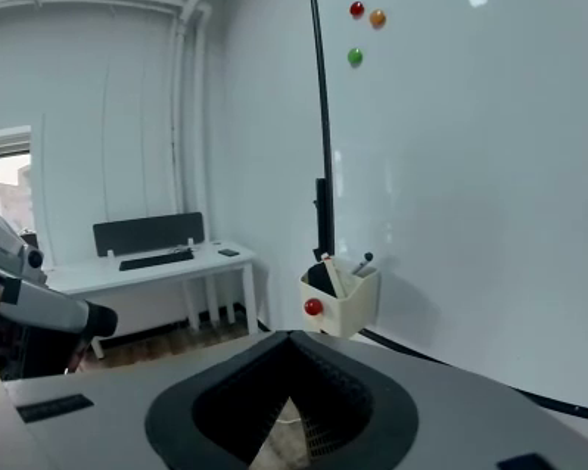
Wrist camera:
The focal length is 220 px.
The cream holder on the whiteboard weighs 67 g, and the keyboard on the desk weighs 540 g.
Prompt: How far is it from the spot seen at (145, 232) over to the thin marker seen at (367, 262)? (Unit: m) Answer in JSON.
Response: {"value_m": 1.581}

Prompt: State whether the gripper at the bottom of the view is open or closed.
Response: closed

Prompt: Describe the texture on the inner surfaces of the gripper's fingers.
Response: ridged, grid-like texture

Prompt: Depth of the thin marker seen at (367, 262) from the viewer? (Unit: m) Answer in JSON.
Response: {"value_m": 0.370}

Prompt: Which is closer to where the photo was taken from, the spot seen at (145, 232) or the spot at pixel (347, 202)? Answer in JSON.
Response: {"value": "spot at pixel (347, 202)"}

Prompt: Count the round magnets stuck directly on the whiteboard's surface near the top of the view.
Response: three

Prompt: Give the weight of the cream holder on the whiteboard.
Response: 67 g

